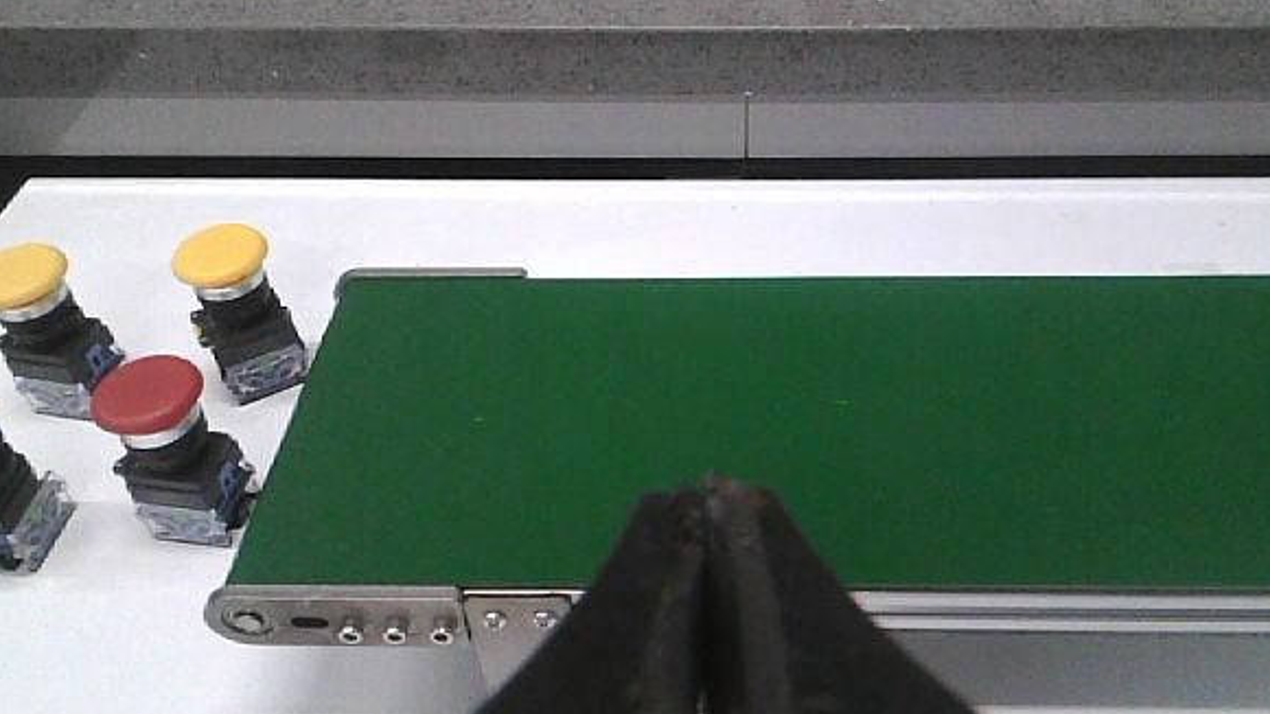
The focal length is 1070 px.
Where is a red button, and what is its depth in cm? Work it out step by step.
Position in the image: (149, 395)
Endpoints: (93, 395), (200, 395)
Apparent span = 200 - 93 = 107 px
Physical span ~ 3.7 cm
Distance from the camera = focal length * physical span / apparent span = 1070 * 3.7 / 107 = 37.0 cm
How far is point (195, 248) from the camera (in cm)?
45.5
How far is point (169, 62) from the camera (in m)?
0.57
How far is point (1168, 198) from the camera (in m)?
0.60
